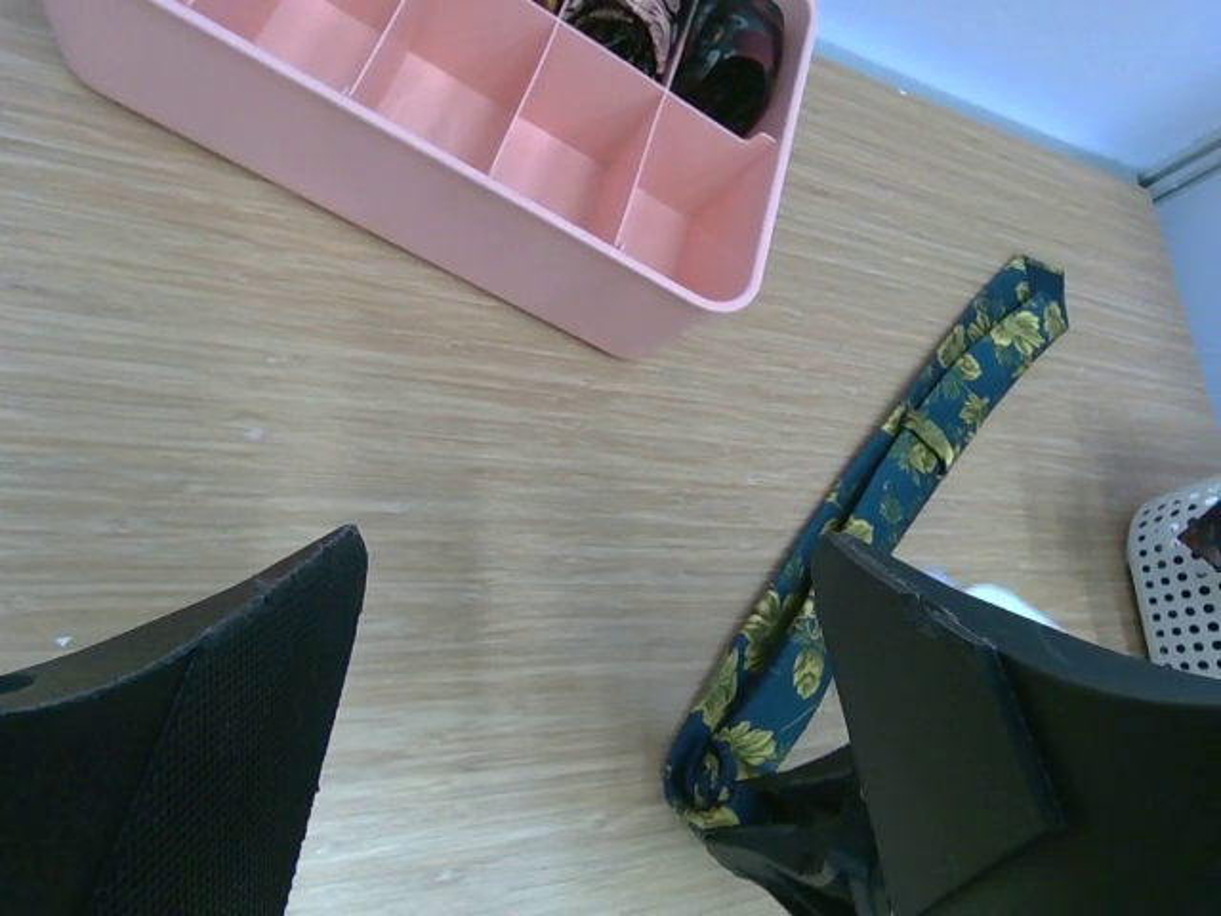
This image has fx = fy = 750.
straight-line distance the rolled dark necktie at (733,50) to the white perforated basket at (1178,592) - 0.45 m
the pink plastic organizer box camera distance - 0.38 m
